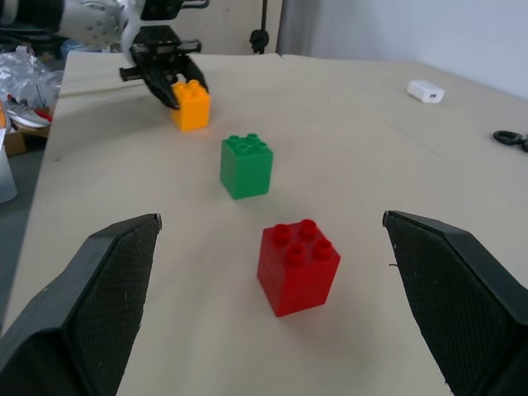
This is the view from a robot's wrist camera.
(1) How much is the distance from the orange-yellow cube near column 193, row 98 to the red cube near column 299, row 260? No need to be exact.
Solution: approx. 9 inches
